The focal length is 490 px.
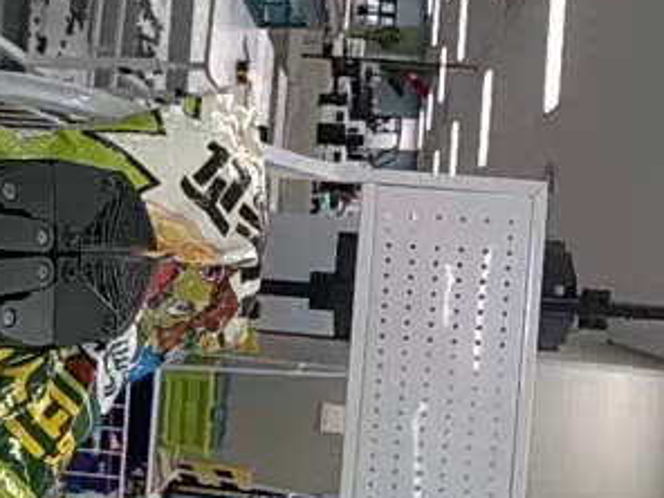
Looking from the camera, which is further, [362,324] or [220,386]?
[220,386]

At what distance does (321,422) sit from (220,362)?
1.714ft

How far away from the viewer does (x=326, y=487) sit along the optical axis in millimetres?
2126

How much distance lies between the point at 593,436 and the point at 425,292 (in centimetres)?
197.2

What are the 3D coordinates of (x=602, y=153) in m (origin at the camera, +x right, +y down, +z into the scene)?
(1.650, -0.583, 3.001)

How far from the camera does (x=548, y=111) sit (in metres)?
3.747

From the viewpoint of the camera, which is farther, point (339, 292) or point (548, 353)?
point (548, 353)

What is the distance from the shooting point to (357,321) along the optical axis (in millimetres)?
523

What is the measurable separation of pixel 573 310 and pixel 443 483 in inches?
39.64

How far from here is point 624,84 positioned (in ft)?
9.348

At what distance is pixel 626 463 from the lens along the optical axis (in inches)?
79.87

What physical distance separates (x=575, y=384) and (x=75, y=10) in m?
2.588

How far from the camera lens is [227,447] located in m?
2.181

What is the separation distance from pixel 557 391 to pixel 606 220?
1.260m

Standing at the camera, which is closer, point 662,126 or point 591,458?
point 591,458

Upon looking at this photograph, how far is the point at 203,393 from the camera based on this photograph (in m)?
1.870

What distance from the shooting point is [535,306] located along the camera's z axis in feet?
1.705

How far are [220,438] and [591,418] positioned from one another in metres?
1.560

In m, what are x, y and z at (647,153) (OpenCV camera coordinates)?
(1.646, -0.499, 2.569)

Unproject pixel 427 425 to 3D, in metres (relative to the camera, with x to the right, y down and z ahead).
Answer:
(0.102, 0.189, 0.522)

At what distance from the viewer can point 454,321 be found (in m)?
0.521

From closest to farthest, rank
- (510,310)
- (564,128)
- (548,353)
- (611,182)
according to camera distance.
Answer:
(510,310)
(548,353)
(611,182)
(564,128)

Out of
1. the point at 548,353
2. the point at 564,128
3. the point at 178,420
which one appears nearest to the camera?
the point at 178,420
